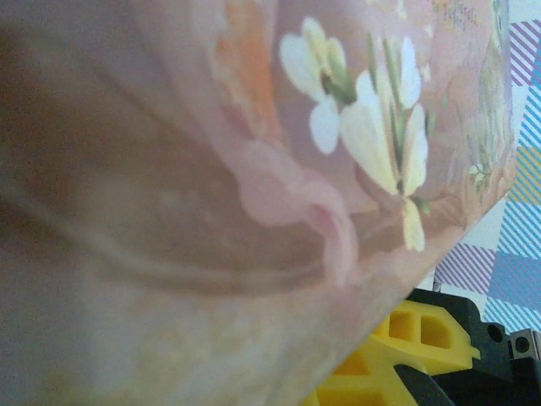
Q1. Pixel [467, 274] or pixel [488, 326]: which one is nearer the camera? Tell me briefly.
A1. Pretty sure it's pixel [488, 326].

Q2. camera to pixel [521, 136] distance pls
Tell me briefly.
A2. That's 50.7cm.

Q3. What distance is pixel [518, 146] from the camera at? Tell me briefly.
A3. Approximately 51.2cm.

Q4. Range to pixel [524, 308]? Tell me briefly.
A4. Close to 55.2cm.

Q5. What is the direct line distance between pixel [518, 146] and pixel [521, 136]? Tell me briefly.
A5. Roughly 1.6cm in a straight line.

